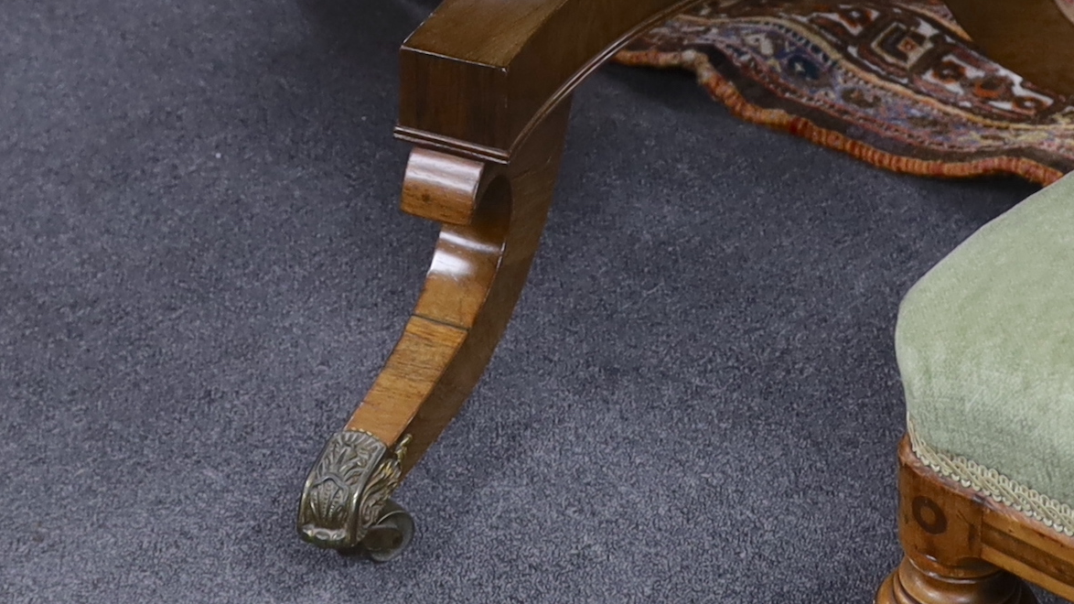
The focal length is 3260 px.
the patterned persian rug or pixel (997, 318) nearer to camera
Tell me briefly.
Pixel (997, 318), I think.
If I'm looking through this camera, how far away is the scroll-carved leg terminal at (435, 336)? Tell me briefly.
Close to 2.30 m.
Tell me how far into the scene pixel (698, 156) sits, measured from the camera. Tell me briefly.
About 2.65 m.
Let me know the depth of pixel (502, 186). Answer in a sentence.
I'd estimate 2.35 m.
